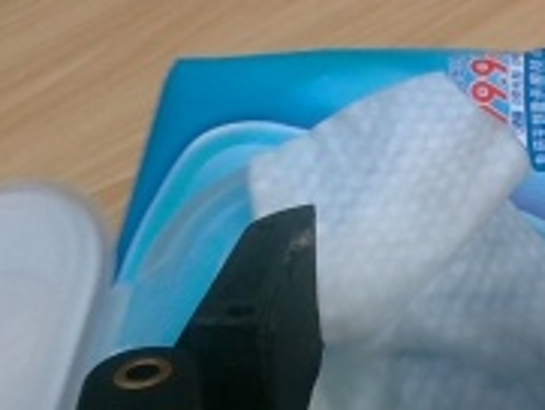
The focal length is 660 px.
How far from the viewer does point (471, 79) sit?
15.5 cm

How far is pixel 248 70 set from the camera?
175 millimetres

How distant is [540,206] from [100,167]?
0.18 metres

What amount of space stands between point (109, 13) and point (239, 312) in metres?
0.28

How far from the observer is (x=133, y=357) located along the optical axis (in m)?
0.07

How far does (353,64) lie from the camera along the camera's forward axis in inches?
6.61

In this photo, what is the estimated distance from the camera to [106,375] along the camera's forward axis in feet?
0.24

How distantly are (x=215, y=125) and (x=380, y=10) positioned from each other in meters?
0.15

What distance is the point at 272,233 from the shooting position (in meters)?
0.09

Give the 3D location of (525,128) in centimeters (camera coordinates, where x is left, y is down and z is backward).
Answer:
(-5.8, -1.8, -14.3)

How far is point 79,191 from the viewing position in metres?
0.26

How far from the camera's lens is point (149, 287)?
0.12m

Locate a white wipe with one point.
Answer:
[414, 242]

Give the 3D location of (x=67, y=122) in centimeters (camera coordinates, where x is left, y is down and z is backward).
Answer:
(8.1, -3.3, -28.5)

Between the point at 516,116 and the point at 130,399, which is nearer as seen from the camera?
the point at 130,399

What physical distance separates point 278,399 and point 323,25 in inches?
9.19
